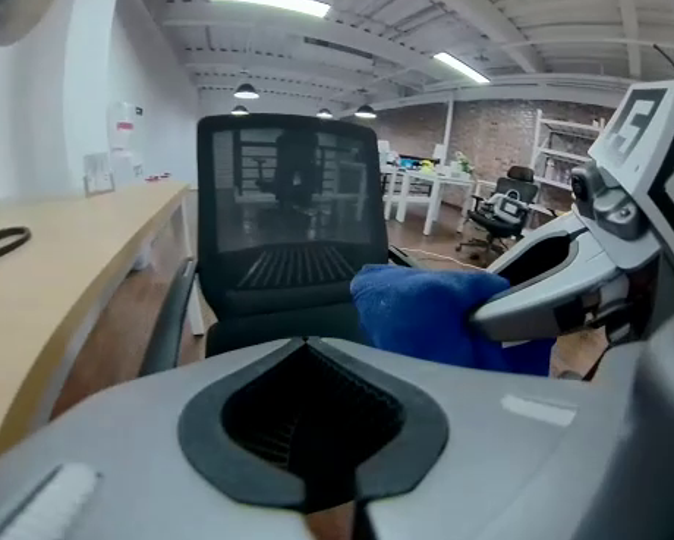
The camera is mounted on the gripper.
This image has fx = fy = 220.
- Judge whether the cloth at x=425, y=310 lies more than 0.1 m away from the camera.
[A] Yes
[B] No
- [A] Yes
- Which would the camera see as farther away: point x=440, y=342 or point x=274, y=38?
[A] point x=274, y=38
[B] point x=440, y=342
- [A] point x=274, y=38
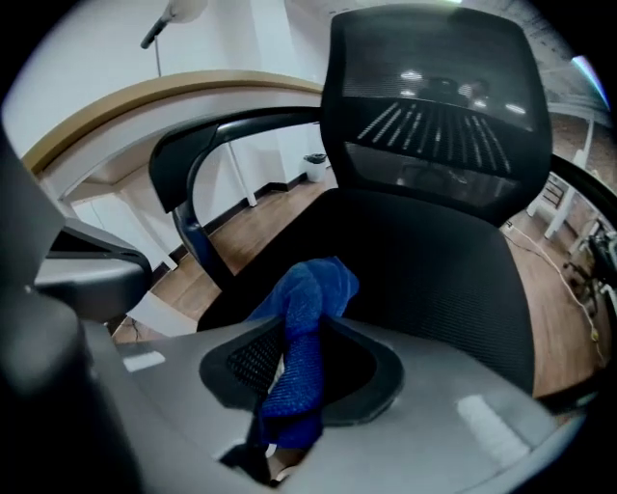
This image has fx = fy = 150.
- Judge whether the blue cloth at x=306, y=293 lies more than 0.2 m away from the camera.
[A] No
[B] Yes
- [A] No
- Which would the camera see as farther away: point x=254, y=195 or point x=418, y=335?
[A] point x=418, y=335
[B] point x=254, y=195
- [B] point x=254, y=195
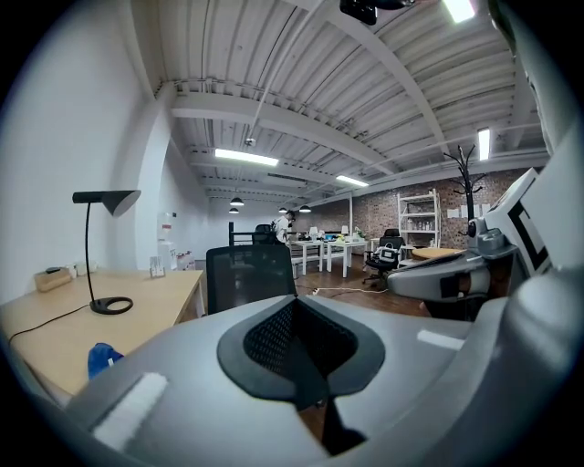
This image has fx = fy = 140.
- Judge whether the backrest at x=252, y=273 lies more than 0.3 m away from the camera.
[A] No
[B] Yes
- [B] Yes
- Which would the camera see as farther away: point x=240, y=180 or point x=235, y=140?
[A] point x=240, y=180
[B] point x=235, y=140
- [A] point x=240, y=180
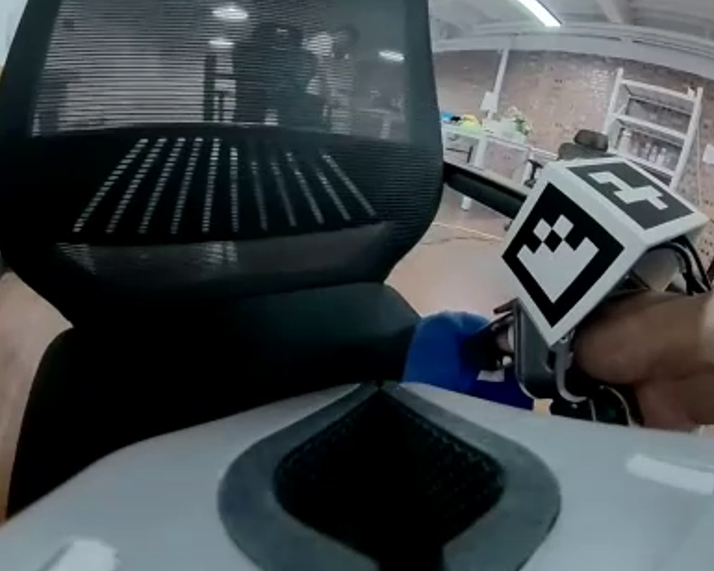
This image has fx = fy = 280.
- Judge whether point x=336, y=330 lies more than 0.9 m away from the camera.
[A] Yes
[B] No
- [B] No
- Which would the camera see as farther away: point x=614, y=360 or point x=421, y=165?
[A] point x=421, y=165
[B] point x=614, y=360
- [A] point x=421, y=165
